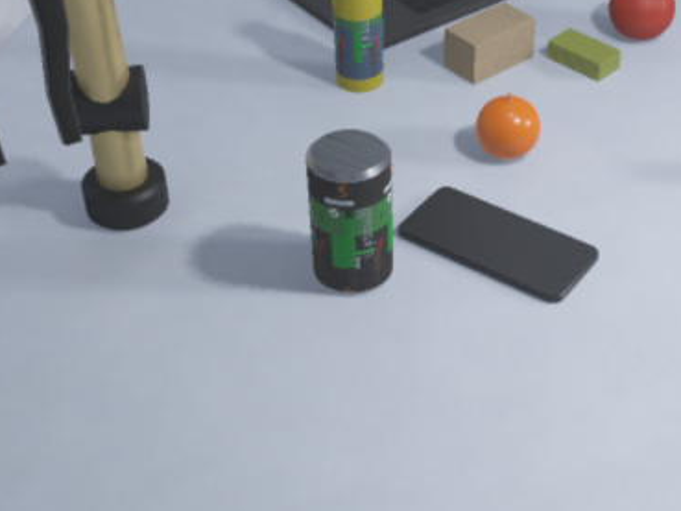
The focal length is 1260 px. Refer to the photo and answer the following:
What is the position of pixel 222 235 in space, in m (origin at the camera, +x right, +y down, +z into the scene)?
(-0.101, -0.018, 1.084)

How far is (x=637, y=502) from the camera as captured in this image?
0.850 m

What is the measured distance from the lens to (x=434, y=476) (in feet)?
2.872

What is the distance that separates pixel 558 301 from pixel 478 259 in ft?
0.253

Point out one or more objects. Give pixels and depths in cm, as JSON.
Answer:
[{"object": "bottle", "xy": [357, 24], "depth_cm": 119.2}, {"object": "phone", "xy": [499, 244], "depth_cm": 104.7}, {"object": "can", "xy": [351, 211], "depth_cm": 95.9}]

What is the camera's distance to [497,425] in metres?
0.908

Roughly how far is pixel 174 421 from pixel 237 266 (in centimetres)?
17.2

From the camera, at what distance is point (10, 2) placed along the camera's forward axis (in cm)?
134.2

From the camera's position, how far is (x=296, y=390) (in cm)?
94.3

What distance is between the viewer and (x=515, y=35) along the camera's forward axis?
1246 mm

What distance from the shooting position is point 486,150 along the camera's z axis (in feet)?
3.738

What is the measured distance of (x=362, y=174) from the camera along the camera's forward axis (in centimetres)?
94.2

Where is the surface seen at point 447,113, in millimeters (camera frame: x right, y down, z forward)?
(104, -138, 1210)
